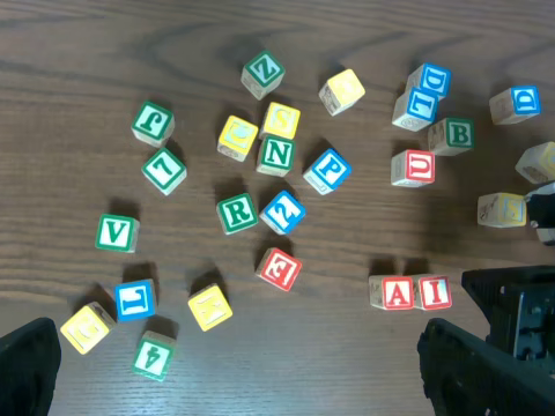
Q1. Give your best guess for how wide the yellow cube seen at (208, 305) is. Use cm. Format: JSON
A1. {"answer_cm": 3.0}

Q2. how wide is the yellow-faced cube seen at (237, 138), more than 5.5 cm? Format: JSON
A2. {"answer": false}

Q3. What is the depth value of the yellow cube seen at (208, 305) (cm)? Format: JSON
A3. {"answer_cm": 33.1}

